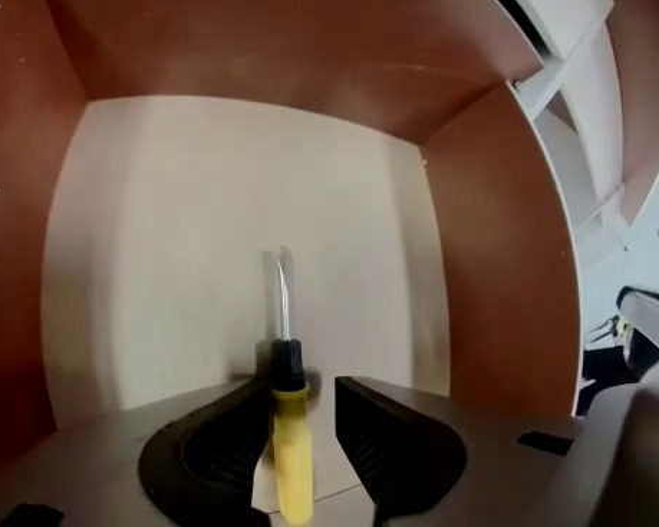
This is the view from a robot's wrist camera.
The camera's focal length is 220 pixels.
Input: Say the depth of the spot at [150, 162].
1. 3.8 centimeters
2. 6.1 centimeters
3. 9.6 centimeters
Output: 3
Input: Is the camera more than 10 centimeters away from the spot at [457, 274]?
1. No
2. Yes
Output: 2
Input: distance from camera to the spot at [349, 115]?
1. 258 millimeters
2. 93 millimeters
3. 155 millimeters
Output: 3
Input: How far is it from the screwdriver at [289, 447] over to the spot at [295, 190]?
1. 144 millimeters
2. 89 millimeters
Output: 1
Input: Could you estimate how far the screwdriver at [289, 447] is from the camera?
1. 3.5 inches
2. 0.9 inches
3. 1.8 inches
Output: 1
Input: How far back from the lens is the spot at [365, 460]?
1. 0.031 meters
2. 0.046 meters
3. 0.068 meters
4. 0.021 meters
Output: 3
